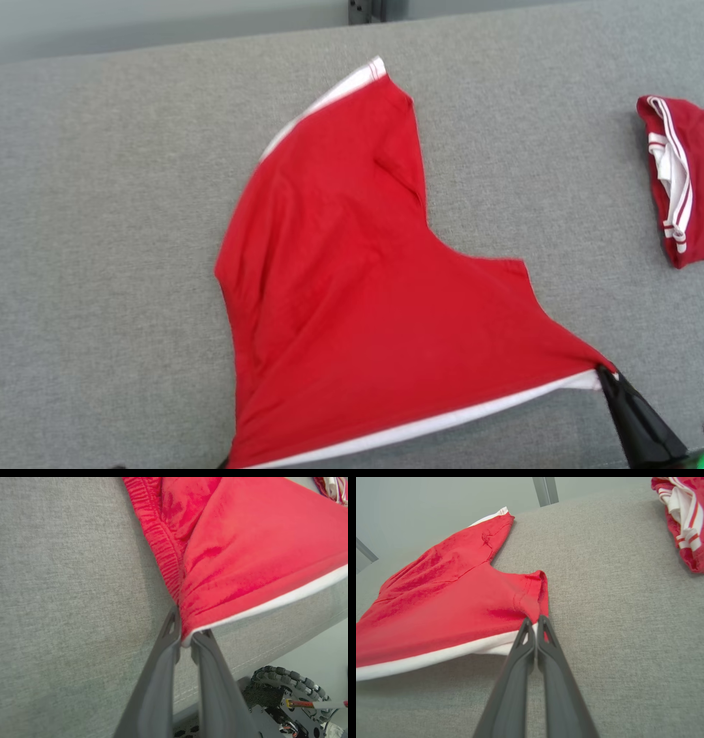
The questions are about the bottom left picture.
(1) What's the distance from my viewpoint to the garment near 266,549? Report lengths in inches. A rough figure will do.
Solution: 6
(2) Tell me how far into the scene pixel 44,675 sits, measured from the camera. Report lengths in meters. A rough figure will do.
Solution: 0.11
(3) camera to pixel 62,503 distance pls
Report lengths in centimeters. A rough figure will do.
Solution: 12
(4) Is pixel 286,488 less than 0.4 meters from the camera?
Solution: Yes
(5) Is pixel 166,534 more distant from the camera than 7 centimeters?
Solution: Yes
